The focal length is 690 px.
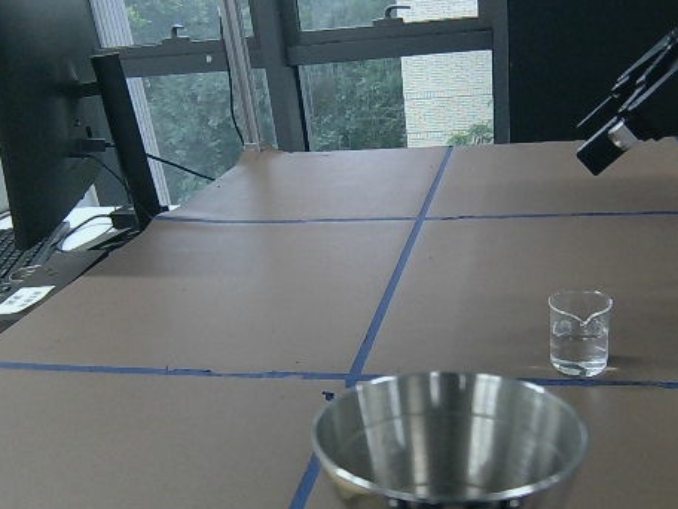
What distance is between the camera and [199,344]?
0.680m

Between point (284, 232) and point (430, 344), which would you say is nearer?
point (430, 344)

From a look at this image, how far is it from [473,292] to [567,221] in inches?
9.26

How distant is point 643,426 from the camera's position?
47.8 cm

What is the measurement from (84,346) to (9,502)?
9.07 inches

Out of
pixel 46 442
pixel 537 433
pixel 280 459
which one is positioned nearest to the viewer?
pixel 537 433

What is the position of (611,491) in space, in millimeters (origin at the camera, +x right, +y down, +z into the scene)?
(174, 151, 421)

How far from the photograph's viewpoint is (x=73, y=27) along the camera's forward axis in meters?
1.112

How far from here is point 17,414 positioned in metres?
0.601

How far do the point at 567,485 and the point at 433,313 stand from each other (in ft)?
1.632

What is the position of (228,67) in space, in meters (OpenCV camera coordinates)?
(-0.201, -0.340, 1.308)

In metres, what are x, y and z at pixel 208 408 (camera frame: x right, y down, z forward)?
(-0.107, 0.127, 0.571)

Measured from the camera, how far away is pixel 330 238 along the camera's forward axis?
91.4cm

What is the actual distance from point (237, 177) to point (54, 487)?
0.812 metres

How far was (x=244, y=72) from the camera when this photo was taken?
1.302 m

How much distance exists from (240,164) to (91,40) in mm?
316

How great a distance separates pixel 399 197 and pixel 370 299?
35.1cm

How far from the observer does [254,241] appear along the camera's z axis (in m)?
0.934

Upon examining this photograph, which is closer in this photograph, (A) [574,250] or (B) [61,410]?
(B) [61,410]

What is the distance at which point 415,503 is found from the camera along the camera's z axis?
0.172 m

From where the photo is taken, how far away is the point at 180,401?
0.589m

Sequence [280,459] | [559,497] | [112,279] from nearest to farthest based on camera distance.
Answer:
[559,497] → [280,459] → [112,279]

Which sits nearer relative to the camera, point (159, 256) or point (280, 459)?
point (280, 459)
